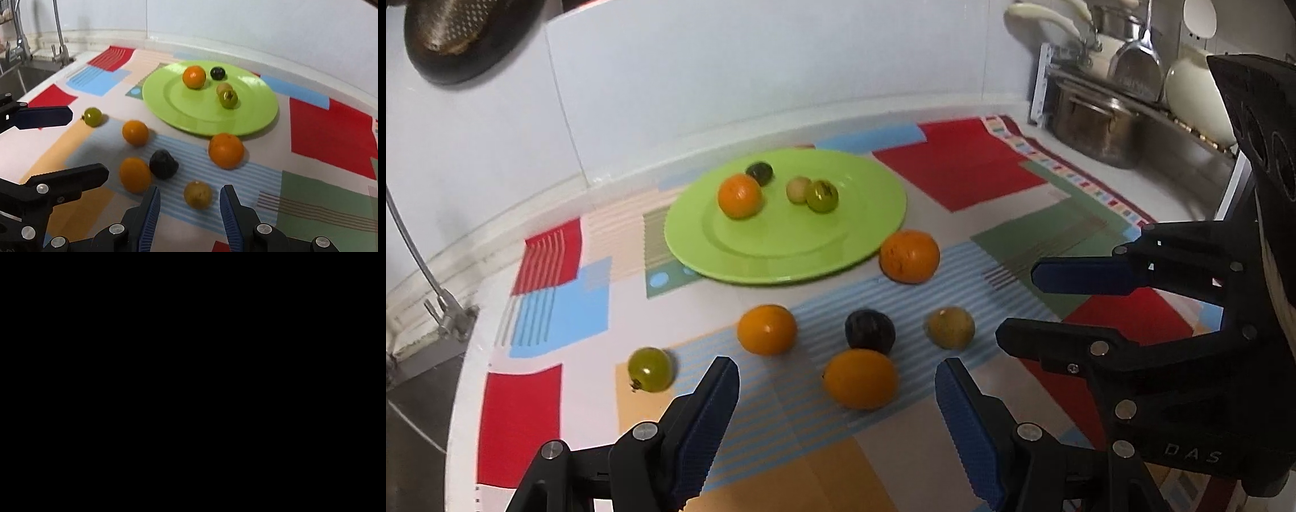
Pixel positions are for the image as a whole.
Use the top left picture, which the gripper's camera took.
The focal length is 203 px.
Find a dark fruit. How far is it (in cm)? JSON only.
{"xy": [164, 163], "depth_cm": 20.1}
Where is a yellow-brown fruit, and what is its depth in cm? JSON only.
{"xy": [197, 194], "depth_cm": 17.9}
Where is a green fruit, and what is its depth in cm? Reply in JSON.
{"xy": [93, 117], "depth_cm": 25.6}
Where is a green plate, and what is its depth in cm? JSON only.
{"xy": [259, 114], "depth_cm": 28.8}
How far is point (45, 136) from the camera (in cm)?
24.6
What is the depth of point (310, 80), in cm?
34.6
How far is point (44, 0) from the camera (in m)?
0.43
